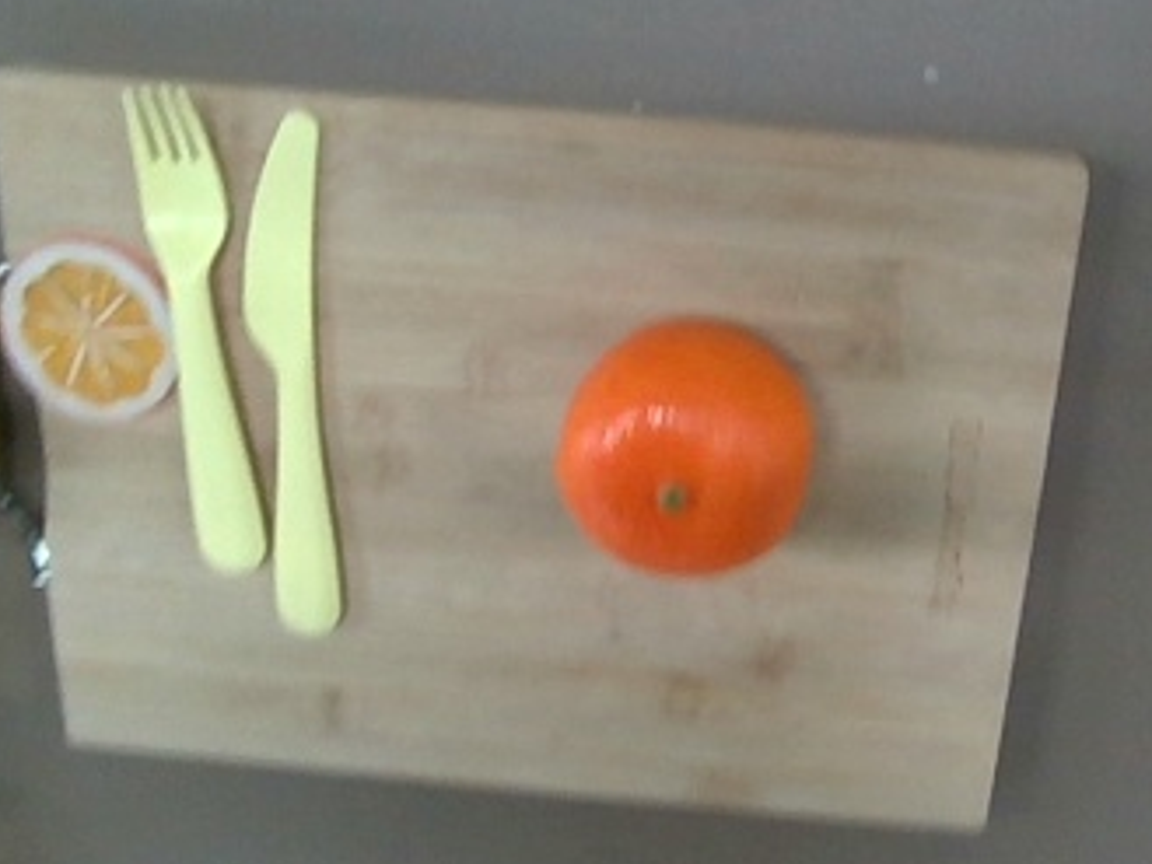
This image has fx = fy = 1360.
Find the true width of the orange at (688, 438).
=> About 73 mm.
Which is closest to the camera between the orange at (688, 438) and the cutting board?
=> The orange.
